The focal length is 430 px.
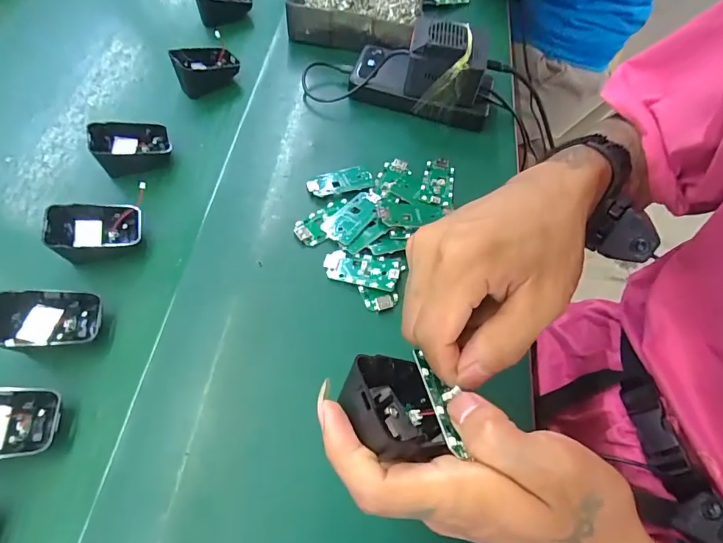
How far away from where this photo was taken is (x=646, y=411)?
38.0 centimetres

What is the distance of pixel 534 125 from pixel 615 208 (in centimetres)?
57.4

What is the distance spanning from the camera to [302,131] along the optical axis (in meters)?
0.458

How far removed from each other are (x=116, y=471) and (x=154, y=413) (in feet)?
0.136

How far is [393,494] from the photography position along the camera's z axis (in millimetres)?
168

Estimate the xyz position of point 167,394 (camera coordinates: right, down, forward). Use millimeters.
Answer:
(-142, 90, 318)

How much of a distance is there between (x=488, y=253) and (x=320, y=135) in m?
0.317

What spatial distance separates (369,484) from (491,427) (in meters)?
0.055

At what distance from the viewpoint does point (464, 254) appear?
0.191m

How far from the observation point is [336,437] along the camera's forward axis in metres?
0.179

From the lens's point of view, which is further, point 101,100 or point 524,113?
point 524,113

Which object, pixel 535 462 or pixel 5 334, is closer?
pixel 535 462

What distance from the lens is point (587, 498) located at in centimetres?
17.5

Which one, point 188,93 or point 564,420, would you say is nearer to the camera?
point 564,420

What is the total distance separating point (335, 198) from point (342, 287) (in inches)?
3.67

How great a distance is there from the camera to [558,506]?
0.564 feet

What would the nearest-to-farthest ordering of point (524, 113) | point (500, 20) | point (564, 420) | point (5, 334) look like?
point (5, 334)
point (564, 420)
point (500, 20)
point (524, 113)

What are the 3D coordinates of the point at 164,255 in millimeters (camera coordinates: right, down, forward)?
(-173, -14, 380)

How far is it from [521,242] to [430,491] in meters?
0.113

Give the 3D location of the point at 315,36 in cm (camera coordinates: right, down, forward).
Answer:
(-5.5, -28.1, 51.9)

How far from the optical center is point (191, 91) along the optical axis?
0.484m

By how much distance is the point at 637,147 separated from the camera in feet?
1.054

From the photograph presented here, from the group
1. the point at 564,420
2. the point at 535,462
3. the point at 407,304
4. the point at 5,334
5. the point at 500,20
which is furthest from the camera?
the point at 500,20
